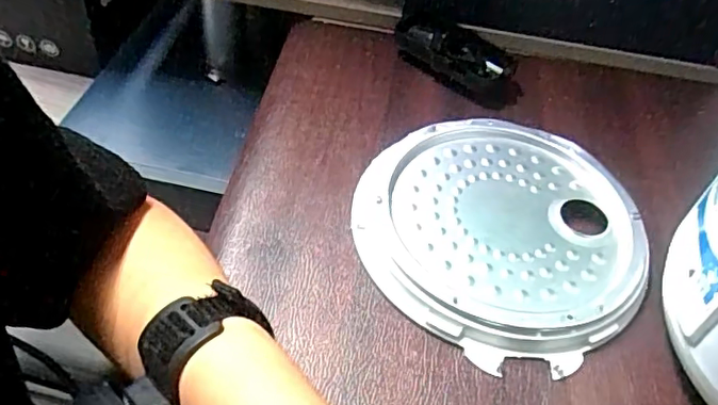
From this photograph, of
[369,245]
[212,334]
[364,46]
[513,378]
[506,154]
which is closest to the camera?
[212,334]

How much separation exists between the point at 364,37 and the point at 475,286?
30.2cm

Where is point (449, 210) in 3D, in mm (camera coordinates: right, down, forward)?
(62, 6, 426)

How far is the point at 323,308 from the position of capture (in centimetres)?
37.9

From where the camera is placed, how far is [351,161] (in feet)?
1.543

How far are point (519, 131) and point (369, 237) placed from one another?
0.529 feet

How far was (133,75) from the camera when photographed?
0.689 meters

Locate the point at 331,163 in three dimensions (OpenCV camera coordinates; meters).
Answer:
(-0.021, -0.030, 0.466)

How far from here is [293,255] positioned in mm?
404

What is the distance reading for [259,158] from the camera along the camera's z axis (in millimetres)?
462

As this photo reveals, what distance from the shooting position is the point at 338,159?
47.1 centimetres

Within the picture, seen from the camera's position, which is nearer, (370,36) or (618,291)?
(618,291)

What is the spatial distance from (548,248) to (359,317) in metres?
0.136

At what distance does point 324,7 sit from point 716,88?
1.259ft

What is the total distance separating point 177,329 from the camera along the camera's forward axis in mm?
272

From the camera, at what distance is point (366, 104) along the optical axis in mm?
512

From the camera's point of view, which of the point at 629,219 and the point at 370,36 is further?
the point at 370,36

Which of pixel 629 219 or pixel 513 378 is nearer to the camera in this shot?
pixel 513 378

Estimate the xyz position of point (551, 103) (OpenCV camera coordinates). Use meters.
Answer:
(0.183, -0.094, 0.585)

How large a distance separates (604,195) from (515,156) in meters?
0.070

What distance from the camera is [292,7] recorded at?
60.0 centimetres

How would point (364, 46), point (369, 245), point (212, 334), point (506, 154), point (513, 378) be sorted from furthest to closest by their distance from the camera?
1. point (364, 46)
2. point (506, 154)
3. point (369, 245)
4. point (513, 378)
5. point (212, 334)

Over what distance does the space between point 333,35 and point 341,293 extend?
0.297 m
